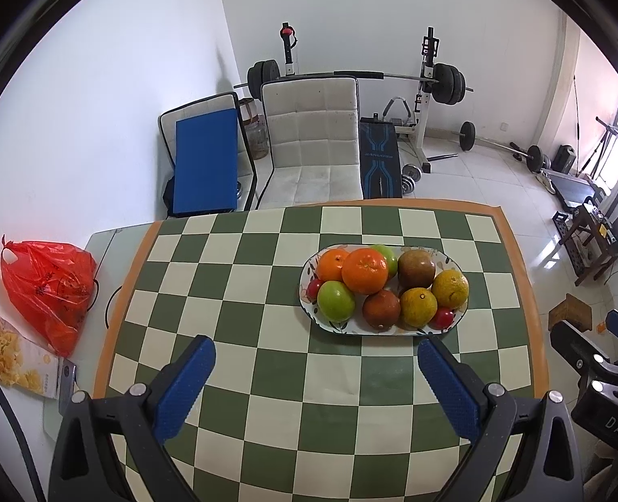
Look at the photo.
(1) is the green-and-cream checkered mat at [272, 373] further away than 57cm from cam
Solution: no
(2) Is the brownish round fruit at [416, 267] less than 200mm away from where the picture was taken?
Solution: no
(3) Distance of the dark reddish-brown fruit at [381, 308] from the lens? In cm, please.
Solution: 31.3cm
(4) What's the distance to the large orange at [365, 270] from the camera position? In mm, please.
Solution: 312mm
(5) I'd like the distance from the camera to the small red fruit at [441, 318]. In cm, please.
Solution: 31.3cm
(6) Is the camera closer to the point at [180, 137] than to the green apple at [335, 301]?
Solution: no
